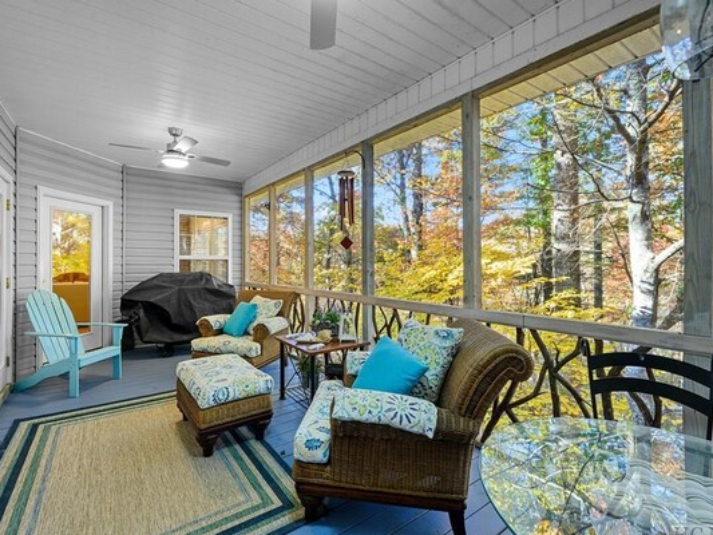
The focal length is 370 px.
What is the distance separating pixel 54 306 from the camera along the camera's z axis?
148 inches

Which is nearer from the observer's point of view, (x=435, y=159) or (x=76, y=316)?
(x=435, y=159)

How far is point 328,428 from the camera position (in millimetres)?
1860

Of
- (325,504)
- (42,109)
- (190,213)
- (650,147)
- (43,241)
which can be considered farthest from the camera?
(190,213)

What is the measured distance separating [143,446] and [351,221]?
2619 mm

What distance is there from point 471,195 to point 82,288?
5.15 m

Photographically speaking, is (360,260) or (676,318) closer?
(676,318)

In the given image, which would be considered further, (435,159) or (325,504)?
(435,159)

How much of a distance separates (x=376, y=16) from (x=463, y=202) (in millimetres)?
1371

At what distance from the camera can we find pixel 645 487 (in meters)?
1.23

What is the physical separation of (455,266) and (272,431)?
7.12 feet

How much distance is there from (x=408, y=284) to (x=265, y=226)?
3205 mm

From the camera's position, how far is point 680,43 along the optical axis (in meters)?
1.13

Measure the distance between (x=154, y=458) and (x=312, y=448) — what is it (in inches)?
51.0

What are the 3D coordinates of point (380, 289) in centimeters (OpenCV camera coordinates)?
(24, 23, 392)

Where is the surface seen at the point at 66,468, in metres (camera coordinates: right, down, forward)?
(-1.79, 1.24, 2.15)

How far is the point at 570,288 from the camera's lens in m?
2.82

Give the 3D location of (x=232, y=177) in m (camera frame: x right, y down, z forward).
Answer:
(-2.16, -1.56, 6.17)

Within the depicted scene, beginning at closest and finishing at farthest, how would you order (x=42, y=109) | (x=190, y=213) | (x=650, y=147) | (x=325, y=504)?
(x=325, y=504) < (x=650, y=147) < (x=42, y=109) < (x=190, y=213)

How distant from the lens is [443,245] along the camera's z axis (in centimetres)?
377

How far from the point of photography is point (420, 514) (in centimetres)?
191

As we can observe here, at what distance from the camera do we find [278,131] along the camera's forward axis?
4193mm

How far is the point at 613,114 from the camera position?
256cm
